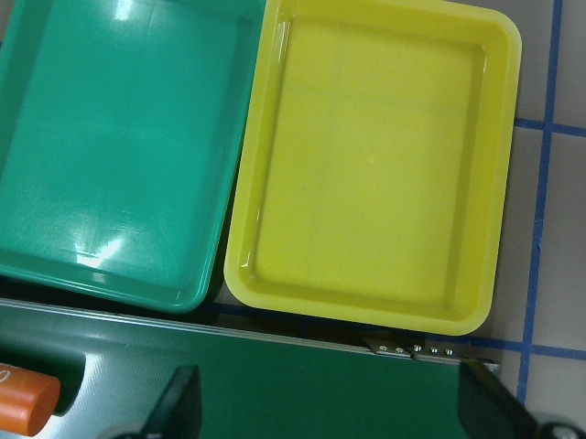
Q1. Quick check: fingertips to the orange cylinder, along the approach axis, how far? Use cm. Format: JSON
A1. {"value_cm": 16.7}

Q2. What's the sideways correction so the jaws line up with the orange cylinder? Use cm. Format: JSON Use signs: + is right.
A2. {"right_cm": -22.4}

Q3. Where does the green tray at pixel (124,93) sit, left or right, with respect to the gripper? Format: JSON
A3. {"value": "left"}

Q4. What forward advance puts the fingertips level with the green tray at pixel (124,93)? Use cm. Format: JSON
A4. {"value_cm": 30.0}

